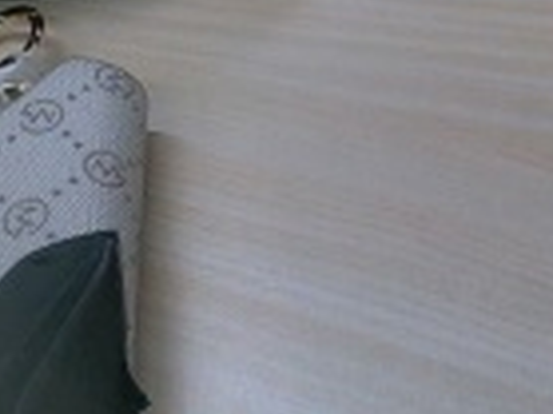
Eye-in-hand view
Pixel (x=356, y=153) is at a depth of 18.6 centimeters.
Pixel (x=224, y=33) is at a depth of 21.6 centimeters.
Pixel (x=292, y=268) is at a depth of 17.4 centimeters.
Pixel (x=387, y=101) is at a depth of 19.2 centimeters.
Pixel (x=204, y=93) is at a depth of 20.6 centimeters.
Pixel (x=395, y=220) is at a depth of 17.4 centimeters.
